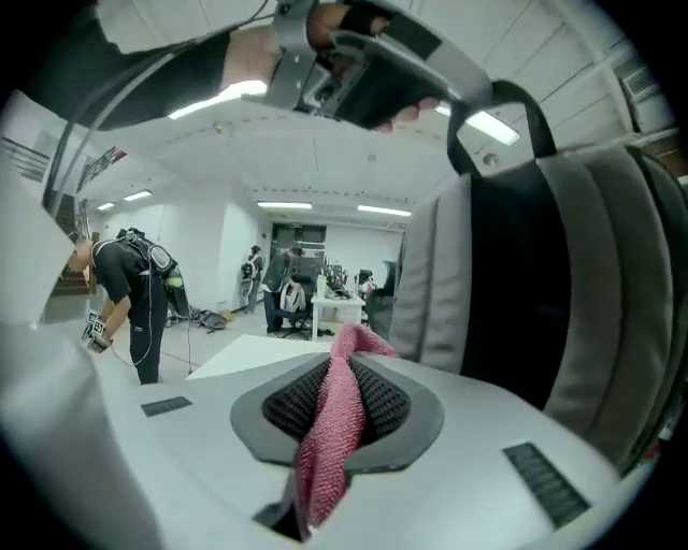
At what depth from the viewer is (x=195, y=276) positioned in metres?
2.581

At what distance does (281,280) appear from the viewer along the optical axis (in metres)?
2.452

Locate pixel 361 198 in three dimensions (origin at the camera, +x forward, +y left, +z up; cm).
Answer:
(361.8, -50.7, 173.0)

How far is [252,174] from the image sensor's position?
108.90 inches

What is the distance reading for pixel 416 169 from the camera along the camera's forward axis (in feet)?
7.697

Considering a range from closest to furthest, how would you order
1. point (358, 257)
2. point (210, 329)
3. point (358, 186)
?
point (210, 329) → point (358, 186) → point (358, 257)

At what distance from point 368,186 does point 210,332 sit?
3969 mm

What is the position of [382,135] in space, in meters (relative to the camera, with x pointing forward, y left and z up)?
(1.545, -0.491, 1.589)

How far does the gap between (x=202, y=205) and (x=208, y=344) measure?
2742 millimetres

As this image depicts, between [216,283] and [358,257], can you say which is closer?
[216,283]

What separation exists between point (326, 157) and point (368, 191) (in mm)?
1381

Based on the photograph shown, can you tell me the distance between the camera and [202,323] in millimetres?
2247

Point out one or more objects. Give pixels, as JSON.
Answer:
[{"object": "pink cloth", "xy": [330, 431]}]

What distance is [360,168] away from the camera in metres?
2.550

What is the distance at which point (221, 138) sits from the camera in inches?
57.28

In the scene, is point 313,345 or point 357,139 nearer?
point 313,345

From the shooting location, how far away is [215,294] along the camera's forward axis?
264.2cm

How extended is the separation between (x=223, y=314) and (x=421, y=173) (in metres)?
4.475
